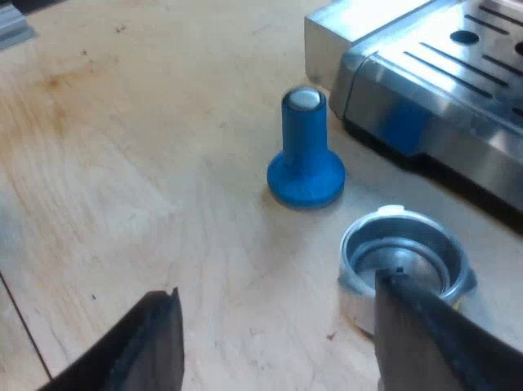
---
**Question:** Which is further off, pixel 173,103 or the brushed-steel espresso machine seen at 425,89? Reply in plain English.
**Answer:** Ranking pixel 173,103 and the brushed-steel espresso machine seen at 425,89 by depth, the farther comes out as pixel 173,103.

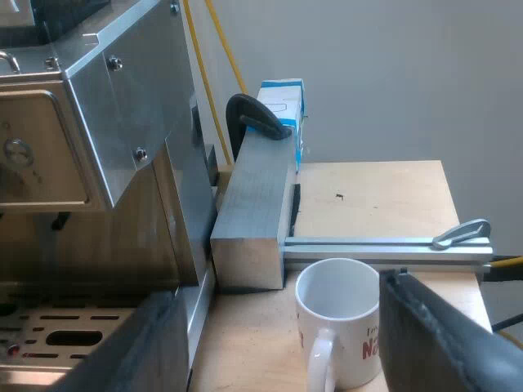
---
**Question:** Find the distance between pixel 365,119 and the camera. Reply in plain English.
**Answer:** Pixel 365,119 is at a depth of 129.0 cm.

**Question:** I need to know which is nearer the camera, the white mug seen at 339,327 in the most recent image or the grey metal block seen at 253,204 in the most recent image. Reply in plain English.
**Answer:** When the white mug seen at 339,327 in the most recent image and the grey metal block seen at 253,204 in the most recent image are compared by distance to the camera, the closer is the white mug.

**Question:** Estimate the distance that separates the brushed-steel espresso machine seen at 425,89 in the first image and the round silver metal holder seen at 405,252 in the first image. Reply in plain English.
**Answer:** The straight-line distance between the brushed-steel espresso machine seen at 425,89 in the first image and the round silver metal holder seen at 405,252 in the first image is 10.0 cm.

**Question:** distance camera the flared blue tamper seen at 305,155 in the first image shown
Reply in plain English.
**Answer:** From the lens, the flared blue tamper seen at 305,155 in the first image shown is about 29.3 cm away.

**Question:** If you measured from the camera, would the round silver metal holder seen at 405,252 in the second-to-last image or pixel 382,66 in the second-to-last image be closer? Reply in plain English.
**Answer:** Between the round silver metal holder seen at 405,252 in the second-to-last image and pixel 382,66 in the second-to-last image, the one closer to the camera is the round silver metal holder seen at 405,252 in the second-to-last image.

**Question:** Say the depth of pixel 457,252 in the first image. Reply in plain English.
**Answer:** The camera is separated from pixel 457,252 in the first image by 24.3 cm.

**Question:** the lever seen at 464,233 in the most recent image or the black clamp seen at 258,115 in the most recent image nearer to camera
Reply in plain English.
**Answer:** Measured from the camera, the closer of the lever seen at 464,233 in the most recent image and the black clamp seen at 258,115 in the most recent image is the lever.

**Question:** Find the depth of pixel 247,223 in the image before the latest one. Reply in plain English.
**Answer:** The camera's distance to pixel 247,223 in the image before the latest one comes out to 31.1 cm.

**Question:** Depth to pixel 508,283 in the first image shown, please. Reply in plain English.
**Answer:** The distance from the camera to pixel 508,283 in the first image shown is 26.9 cm.

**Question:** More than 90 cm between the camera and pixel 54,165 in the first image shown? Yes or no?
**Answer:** no

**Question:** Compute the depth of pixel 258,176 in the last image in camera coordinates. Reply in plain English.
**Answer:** The camera sees pixel 258,176 in the last image at a depth of 65.9 cm.

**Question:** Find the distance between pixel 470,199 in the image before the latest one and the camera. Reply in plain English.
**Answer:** Seen from the camera, pixel 470,199 in the image before the latest one lies at a depth of 30.9 cm.

